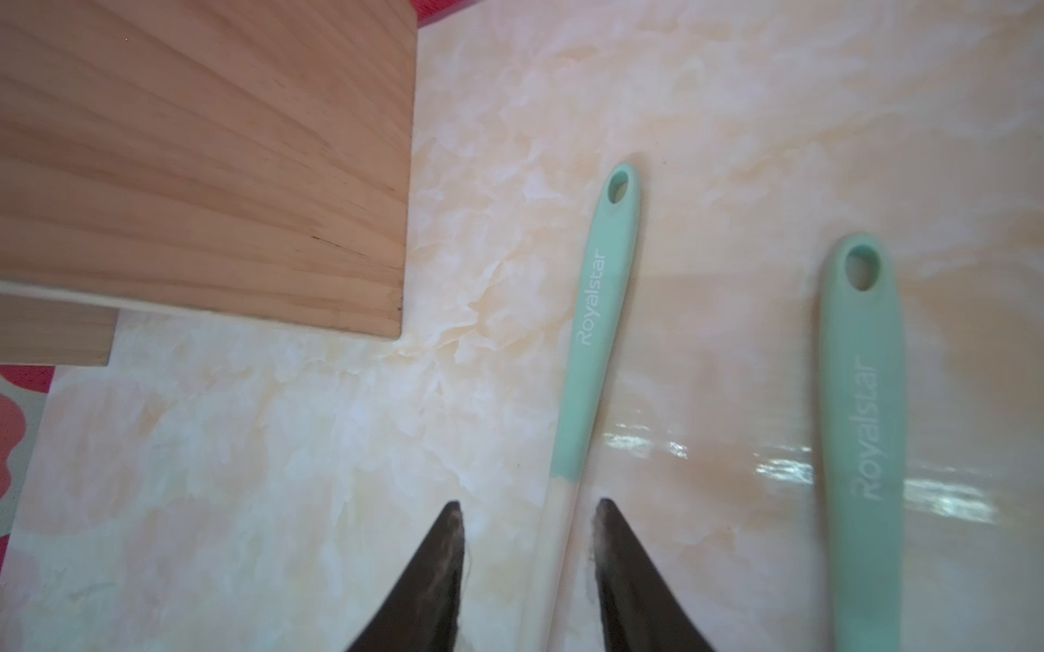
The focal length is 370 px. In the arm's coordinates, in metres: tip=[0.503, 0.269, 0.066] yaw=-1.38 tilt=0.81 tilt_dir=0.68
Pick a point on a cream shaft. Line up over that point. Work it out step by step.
Cream shaft: at (551, 555)
Where the gripper would land: (579, 488)
Offset right in the image ≈ -0.013 m
Offset up in the image ≈ -0.023 m
Image right, in the arm's axes = (cos(yaw), sin(yaw)) = (cos(-1.38), sin(-1.38)) = (0.190, -0.982)
Image up, in the arm's axes = (-sin(yaw), cos(yaw)) = (0.982, 0.190)
Move = offset right × image right + offset up × image up = -0.013 × (0.190, -0.982) + (-0.023) × (0.982, 0.190) = (-0.025, 0.008) m
Goal = tip + move = (0.503, 0.269) + (-0.025, 0.008) = (0.478, 0.277) m
Length of the move = √((-0.025)² + 0.008²) = 0.026 m
Lined up to begin with (within 0.02 m)? 0.026 ≥ 0.02, so no
